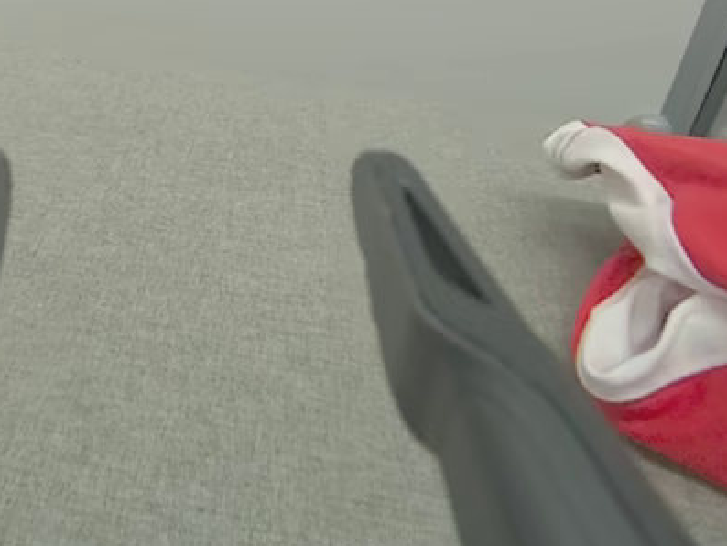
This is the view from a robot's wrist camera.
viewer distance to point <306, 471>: 25.5 centimetres.
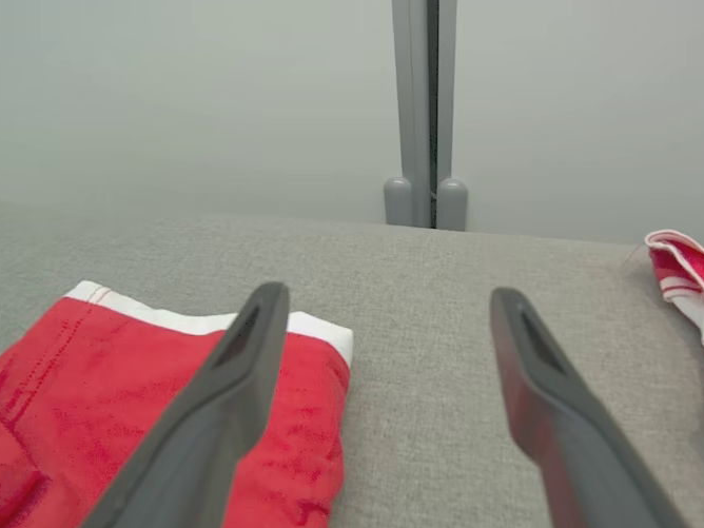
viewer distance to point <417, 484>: 22.6 centimetres.
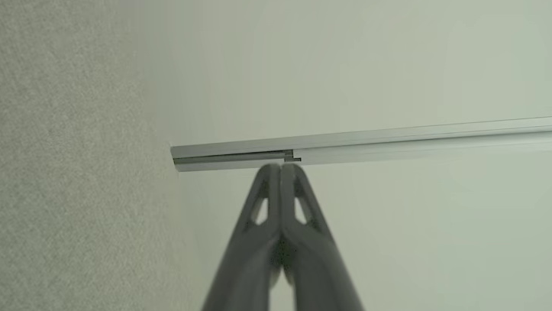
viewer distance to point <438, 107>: 67.8 centimetres.
